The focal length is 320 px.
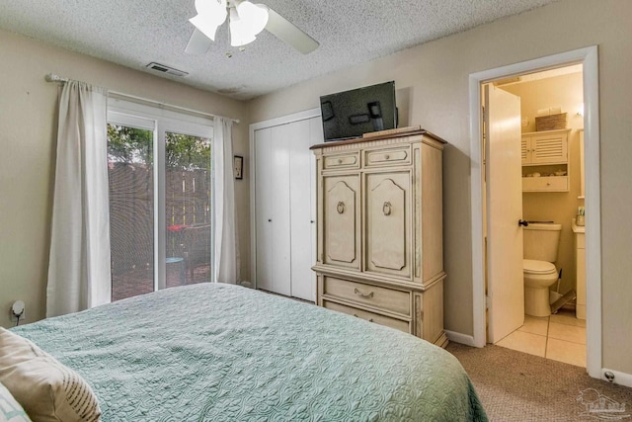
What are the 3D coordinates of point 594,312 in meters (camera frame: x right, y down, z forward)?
(1.83, 0.67, 2.08)

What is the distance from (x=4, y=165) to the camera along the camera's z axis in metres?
2.45

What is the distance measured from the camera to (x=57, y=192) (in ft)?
8.63

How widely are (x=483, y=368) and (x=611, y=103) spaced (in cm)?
194

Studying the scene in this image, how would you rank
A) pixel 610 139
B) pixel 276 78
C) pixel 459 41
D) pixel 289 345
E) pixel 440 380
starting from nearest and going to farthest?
pixel 440 380, pixel 289 345, pixel 610 139, pixel 459 41, pixel 276 78

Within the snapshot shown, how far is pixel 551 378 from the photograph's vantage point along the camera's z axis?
211 centimetres

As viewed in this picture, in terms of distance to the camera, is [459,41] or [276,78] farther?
[276,78]

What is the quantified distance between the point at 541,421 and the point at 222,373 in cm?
176

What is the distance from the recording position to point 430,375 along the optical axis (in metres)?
1.06

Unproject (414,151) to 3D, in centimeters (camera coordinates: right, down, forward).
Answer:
(71, -43, 230)

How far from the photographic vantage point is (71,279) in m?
2.66

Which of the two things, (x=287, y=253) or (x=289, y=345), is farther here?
(x=287, y=253)

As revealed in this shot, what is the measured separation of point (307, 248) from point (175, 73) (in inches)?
92.0

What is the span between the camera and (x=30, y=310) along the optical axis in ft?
8.49

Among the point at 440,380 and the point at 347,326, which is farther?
the point at 347,326

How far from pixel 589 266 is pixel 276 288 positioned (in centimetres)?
305

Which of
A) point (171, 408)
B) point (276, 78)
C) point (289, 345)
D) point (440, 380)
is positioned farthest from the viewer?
point (276, 78)

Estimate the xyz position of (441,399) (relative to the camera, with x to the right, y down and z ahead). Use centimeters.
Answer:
(39, 59, 99)

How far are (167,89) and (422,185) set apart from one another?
2.88 metres

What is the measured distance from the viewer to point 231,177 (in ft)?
12.8

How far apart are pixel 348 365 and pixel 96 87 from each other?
3.18m

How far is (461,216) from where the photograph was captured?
2.63m

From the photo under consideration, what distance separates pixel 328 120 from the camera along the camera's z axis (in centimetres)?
322
